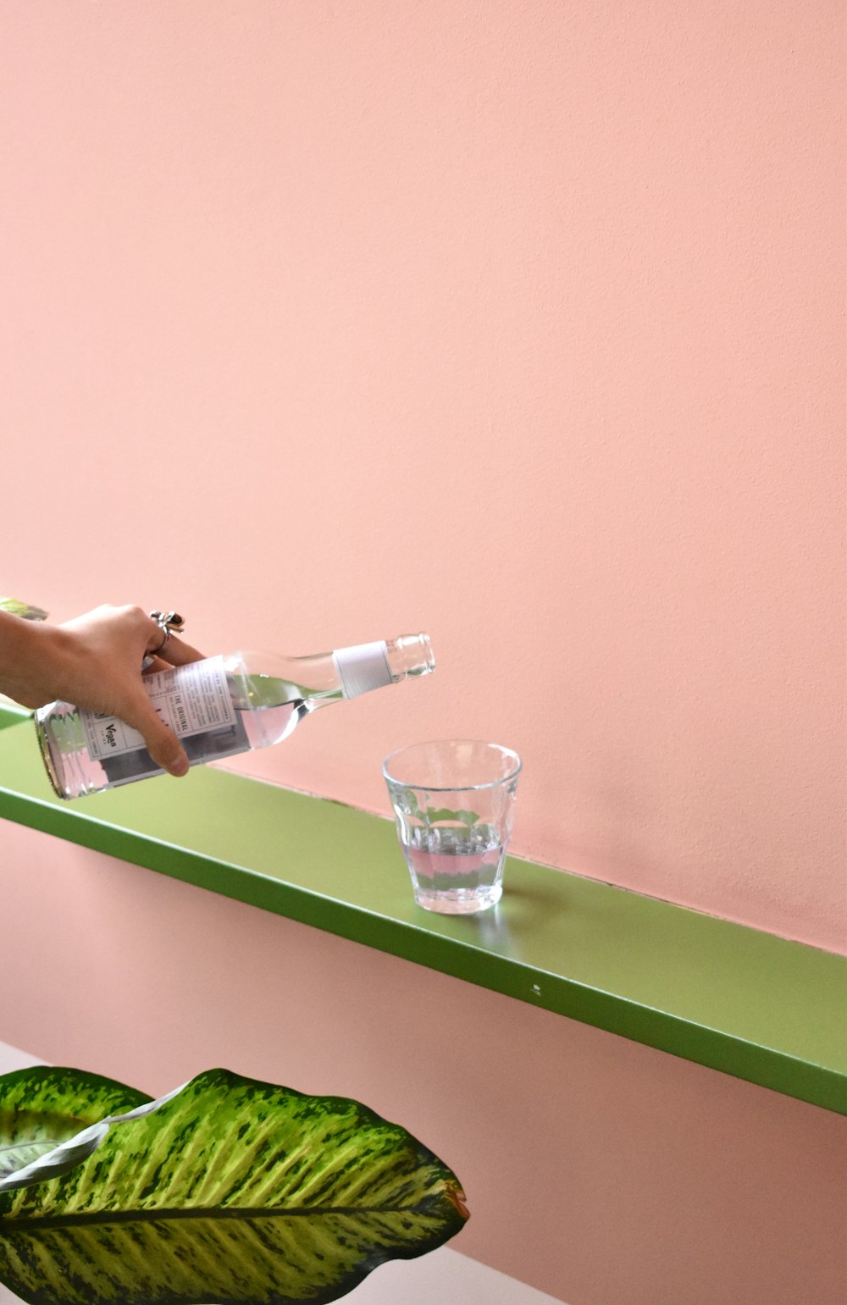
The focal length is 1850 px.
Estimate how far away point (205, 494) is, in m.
1.272
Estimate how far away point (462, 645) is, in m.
1.159
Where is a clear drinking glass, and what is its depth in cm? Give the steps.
Position in the image: (454, 820)
Edges: (449, 738), (460, 914)
Size in the image = √((460 - 449)² + (914 - 738)²) = 176 px
Physical size ≈ 10.5 cm
Distance from the camera = focal length · physical size / size in the image = 1850 · 10.5 / 176 = 110.4 cm
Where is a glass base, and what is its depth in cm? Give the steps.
Position in the image: (460, 899)
Edges: (417, 902), (501, 895)
Size in the image = √((501 - 417)² + (902 - 895)²) = 84 px
Physical size ≈ 5.1 cm
Distance from the camera = focal length · physical size / size in the image = 1850 · 5.1 / 84 = 112.3 cm
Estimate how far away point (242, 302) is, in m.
1.207
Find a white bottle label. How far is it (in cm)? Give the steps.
Position in the image: (174, 706)
Edges: (88, 742), (226, 682)
Size in the image = √((226 - 88)² + (742 - 682)²) = 150 px
Physical size ≈ 8.3 cm
Distance from the camera = focal length · physical size / size in the image = 1850 · 8.3 / 150 = 102.4 cm
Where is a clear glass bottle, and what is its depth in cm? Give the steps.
Position in the image: (219, 709)
Edges: (43, 756), (431, 650)
Size in the image = √((431 - 43)² + (756 - 650)²) = 402 px
Physical size ≈ 22.6 cm
Distance from the camera = focal length · physical size / size in the image = 1850 · 22.6 / 402 = 104.0 cm
